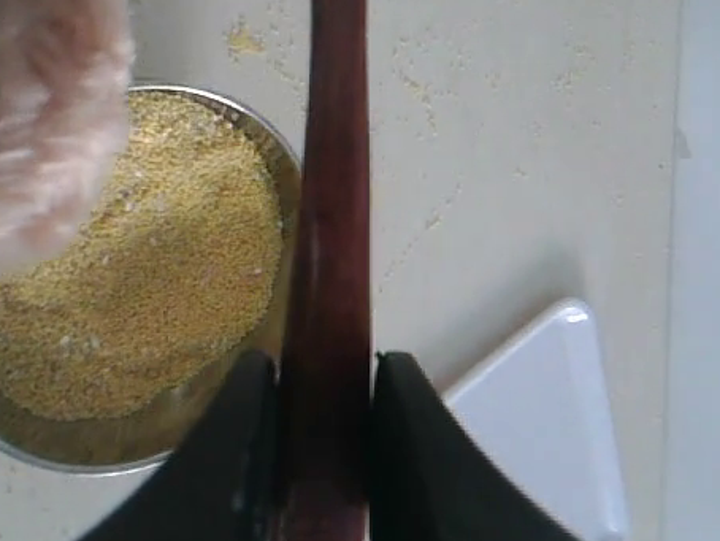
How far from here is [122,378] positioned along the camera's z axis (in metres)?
0.303

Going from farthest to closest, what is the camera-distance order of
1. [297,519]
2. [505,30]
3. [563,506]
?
[563,506], [505,30], [297,519]

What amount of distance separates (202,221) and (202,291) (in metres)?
0.030

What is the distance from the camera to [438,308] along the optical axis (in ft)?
1.486

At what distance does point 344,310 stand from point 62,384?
21.0 centimetres

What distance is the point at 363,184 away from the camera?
0.111m

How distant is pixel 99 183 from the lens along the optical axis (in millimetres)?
130

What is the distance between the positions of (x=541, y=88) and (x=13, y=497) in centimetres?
34.1

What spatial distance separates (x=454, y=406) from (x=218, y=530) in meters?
0.418

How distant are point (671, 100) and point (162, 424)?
15.90 inches

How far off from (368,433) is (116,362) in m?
0.212

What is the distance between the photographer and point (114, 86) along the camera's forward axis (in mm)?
126

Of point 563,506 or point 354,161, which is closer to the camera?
point 354,161

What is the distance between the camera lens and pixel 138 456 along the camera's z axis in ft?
0.937

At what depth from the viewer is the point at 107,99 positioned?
124 millimetres

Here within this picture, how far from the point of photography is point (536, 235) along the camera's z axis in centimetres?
48.6

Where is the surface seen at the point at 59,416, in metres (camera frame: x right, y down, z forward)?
(-0.109, 0.053, 0.287)

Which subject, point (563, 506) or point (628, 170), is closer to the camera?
point (628, 170)

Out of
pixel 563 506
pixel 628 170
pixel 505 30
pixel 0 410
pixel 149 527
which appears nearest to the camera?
pixel 149 527

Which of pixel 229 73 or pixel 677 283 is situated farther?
pixel 677 283

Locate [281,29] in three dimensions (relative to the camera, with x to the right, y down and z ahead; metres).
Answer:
(-0.035, -0.107, 0.337)

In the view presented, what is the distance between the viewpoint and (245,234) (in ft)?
1.013

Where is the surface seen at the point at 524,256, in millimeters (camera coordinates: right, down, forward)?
(100, -9, 485)
